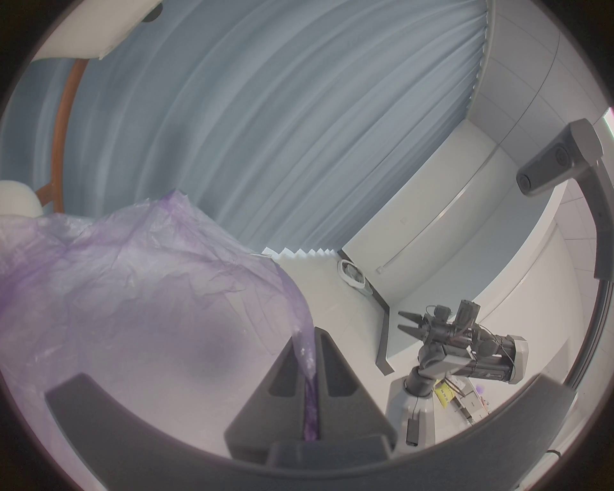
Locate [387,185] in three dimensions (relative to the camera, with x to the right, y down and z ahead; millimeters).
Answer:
(783, -592, 1446)

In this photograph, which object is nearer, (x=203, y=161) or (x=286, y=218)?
(x=203, y=161)

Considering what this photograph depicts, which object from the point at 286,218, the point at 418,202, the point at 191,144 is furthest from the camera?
the point at 418,202

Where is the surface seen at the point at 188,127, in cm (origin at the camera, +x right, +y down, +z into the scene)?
(-30.3, -30.6, 31.1)

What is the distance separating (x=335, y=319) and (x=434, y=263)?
1518mm

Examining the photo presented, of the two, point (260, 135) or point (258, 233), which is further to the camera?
point (258, 233)

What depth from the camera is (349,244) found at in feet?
7.23

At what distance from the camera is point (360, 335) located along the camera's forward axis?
46.68 inches

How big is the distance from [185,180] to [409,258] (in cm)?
223.7

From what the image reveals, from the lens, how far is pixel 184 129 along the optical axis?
12.35 inches

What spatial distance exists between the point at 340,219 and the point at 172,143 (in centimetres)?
123.6

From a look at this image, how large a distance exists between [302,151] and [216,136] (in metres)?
0.35

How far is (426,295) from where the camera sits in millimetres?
1435

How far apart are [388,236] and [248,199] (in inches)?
72.15

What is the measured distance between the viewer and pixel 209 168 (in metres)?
0.50

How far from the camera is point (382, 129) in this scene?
31.21 inches

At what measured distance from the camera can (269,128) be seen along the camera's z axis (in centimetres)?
46.6

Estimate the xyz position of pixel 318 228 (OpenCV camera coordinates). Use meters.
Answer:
(0.096, -0.140, 1.290)

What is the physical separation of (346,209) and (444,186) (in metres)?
1.50

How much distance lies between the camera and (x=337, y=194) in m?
1.08

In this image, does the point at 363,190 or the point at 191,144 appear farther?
the point at 363,190

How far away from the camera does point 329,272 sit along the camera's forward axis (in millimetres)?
1683

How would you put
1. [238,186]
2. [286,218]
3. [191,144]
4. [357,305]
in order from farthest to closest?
[357,305]
[286,218]
[238,186]
[191,144]
